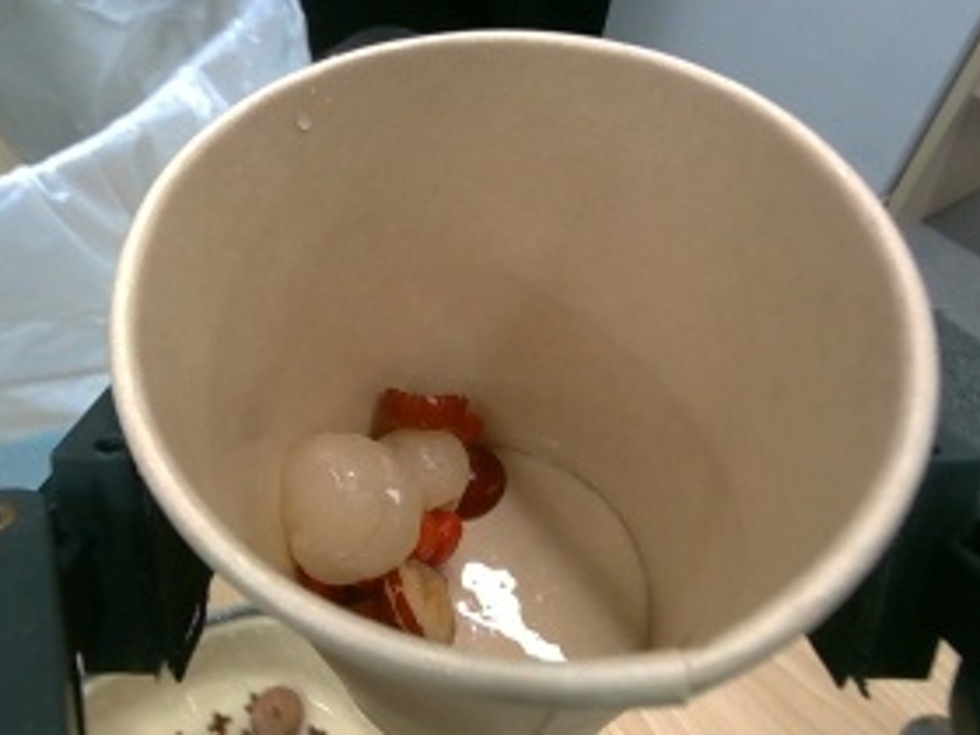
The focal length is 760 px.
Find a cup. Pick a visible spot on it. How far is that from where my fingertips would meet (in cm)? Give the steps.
Where the fingertips would meet: at (467, 359), depth ≈ 11.2 cm
Cup: at (519, 218), depth ≈ 12.1 cm
Forward = object depth - fingertip depth = 12.1 - 11.2 = 0.9 cm
Right of the fingertips ≈ 0.9 cm
Down from the fingertips ≈ -2.2 cm
Distance = √(forward² + right² + down²) = √(0.9² + 0.9² + (-2.2)²) = 2.5 cm
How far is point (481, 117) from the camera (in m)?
0.104
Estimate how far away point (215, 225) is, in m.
0.088
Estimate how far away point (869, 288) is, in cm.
7.2
